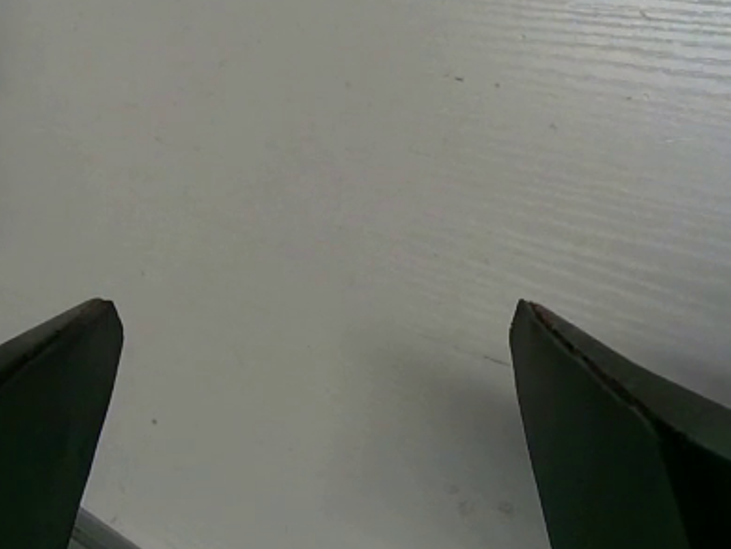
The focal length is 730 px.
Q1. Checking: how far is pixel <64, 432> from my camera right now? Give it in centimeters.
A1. 12.1 cm

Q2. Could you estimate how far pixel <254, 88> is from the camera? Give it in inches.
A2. 11.5 in

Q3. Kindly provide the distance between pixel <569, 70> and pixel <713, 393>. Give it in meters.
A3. 0.107 m

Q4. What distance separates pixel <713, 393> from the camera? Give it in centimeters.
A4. 22.0 cm

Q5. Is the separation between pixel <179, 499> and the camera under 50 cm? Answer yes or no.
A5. Yes

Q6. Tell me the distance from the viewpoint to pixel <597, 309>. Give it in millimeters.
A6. 234 mm

